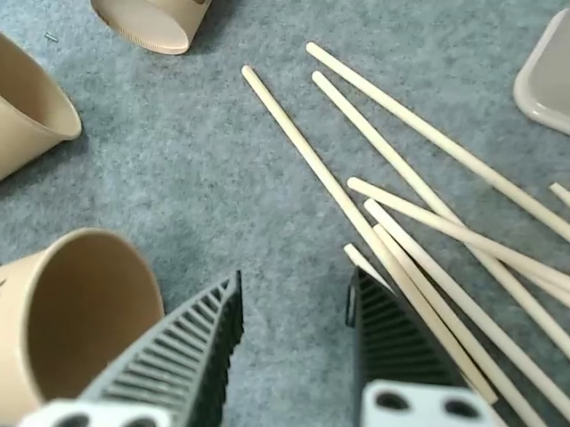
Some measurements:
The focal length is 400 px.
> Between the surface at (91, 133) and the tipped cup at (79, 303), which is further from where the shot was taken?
The surface at (91, 133).
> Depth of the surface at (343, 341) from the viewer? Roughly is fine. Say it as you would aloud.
Seven inches.
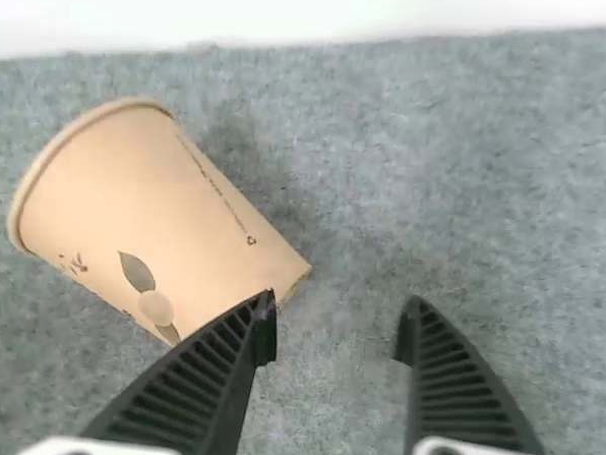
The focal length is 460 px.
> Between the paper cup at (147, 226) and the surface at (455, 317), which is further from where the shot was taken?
The surface at (455, 317).
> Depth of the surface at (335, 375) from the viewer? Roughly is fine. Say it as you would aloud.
Seven inches.
